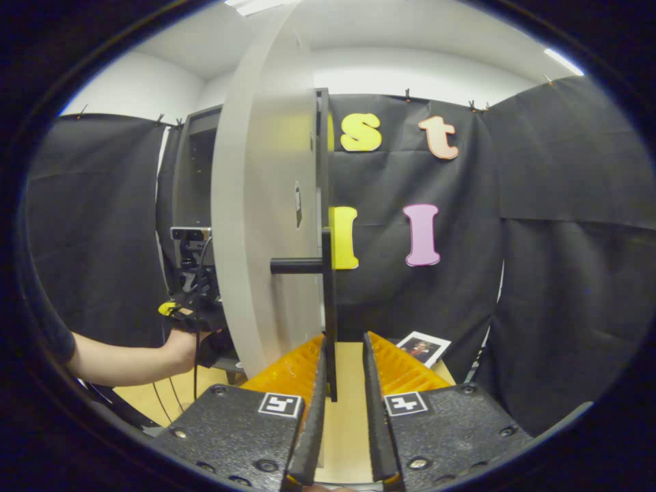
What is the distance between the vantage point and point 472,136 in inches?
28.75

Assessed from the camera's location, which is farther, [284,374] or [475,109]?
[475,109]

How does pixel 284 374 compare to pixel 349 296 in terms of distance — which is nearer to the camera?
pixel 284 374

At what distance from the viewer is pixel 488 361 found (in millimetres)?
822

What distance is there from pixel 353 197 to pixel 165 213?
2.867ft

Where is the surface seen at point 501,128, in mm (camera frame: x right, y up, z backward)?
(803, 642, -643)

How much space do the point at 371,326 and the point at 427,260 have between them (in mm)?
414

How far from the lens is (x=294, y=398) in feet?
0.20

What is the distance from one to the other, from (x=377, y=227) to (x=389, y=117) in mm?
552

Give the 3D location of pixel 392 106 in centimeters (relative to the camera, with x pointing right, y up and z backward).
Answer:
(27.1, 70.1, -75.2)

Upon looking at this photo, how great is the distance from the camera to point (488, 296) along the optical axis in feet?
2.73

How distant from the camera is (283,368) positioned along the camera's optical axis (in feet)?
0.31

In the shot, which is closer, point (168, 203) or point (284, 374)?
point (284, 374)

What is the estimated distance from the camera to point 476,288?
32.75 inches

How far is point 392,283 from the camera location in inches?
34.05

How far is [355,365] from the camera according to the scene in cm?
66.0

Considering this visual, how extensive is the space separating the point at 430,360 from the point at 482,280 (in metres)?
0.55

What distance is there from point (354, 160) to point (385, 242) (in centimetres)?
39.5

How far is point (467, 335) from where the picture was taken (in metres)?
0.87

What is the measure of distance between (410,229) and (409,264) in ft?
0.53

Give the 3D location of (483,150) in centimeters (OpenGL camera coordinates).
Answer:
(71.4, 51.6, -74.4)
